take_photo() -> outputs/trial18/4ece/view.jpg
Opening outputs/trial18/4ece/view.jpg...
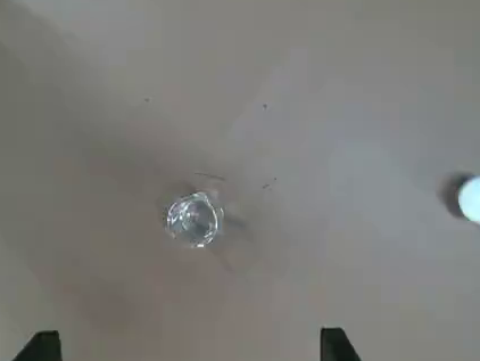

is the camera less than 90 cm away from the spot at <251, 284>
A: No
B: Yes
B: Yes
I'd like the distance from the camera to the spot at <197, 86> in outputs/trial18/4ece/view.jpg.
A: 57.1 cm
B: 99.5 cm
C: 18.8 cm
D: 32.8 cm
A: 57.1 cm
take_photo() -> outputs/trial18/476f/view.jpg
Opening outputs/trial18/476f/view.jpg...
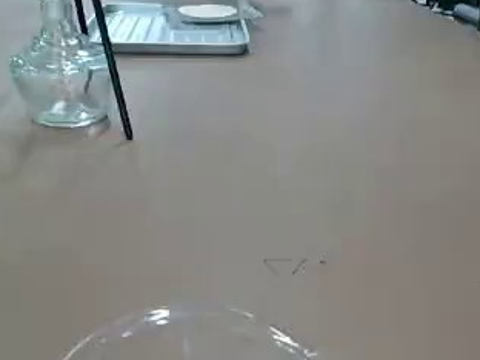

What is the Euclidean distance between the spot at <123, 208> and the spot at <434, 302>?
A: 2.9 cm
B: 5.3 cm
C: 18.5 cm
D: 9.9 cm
C: 18.5 cm
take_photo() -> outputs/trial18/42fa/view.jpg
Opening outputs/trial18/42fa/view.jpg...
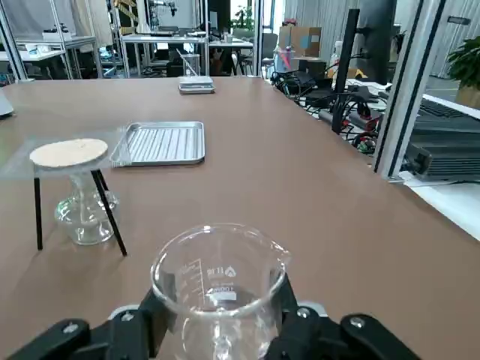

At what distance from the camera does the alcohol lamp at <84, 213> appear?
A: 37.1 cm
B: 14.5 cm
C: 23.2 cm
A: 37.1 cm
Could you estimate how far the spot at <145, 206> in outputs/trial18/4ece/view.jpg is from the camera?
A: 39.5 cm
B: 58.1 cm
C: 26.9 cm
B: 58.1 cm
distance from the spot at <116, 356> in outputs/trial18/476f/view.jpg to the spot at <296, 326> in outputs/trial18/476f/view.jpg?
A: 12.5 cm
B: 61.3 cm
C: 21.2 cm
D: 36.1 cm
A: 12.5 cm
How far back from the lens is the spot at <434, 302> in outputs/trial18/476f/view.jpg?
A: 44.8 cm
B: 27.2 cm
B: 27.2 cm
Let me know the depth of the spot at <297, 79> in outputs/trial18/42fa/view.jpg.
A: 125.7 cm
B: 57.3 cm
A: 125.7 cm
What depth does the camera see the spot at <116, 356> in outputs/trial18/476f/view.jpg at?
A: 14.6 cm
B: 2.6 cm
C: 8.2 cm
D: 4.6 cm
A: 14.6 cm
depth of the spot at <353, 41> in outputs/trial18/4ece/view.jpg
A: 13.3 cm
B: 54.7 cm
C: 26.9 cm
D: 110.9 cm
B: 54.7 cm
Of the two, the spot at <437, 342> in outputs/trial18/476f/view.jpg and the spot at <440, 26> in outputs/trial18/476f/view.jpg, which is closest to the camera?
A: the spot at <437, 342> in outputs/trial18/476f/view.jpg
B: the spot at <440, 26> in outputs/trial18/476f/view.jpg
A: the spot at <437, 342> in outputs/trial18/476f/view.jpg
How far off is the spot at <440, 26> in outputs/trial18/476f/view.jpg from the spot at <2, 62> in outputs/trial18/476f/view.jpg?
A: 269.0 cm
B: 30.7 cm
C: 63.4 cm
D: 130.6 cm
C: 63.4 cm
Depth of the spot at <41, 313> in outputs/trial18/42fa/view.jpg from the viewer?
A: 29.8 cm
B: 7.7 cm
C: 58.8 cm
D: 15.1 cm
A: 29.8 cm
